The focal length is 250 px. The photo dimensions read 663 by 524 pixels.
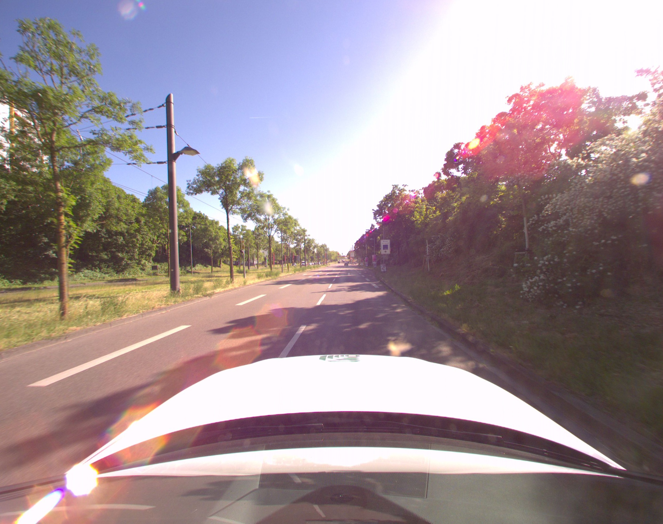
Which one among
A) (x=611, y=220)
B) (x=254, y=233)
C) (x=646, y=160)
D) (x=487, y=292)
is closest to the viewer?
(x=646, y=160)

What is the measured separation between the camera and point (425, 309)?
722cm

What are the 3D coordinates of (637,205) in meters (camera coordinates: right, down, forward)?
(6.06, -1.10, 4.99)

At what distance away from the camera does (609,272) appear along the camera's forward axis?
16.9 ft

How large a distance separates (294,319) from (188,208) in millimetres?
26207

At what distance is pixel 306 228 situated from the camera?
4426cm

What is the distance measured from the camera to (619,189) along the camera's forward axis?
5015mm

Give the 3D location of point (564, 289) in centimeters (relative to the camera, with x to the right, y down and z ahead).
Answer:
(513, 65, 558)

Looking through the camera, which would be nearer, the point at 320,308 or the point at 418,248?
the point at 320,308

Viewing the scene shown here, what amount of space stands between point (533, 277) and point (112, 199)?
25.3 m

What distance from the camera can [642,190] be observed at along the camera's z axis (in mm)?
4700

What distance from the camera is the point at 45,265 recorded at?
2620 cm

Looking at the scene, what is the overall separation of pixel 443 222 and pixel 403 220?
7706 millimetres

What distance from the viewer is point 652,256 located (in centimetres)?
551

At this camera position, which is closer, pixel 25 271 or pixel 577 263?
pixel 577 263

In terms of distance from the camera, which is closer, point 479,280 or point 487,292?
point 487,292

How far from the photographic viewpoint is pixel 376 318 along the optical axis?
6.74 metres

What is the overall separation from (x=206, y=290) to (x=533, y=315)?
11664mm

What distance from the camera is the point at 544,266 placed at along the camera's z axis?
5846 millimetres

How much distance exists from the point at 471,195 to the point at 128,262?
40977mm

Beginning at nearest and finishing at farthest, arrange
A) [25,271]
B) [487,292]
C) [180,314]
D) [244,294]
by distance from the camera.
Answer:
[180,314]
[487,292]
[244,294]
[25,271]

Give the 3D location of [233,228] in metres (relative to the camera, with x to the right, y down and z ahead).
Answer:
(-18.28, -5.74, 44.38)

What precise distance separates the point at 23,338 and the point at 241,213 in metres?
13.3
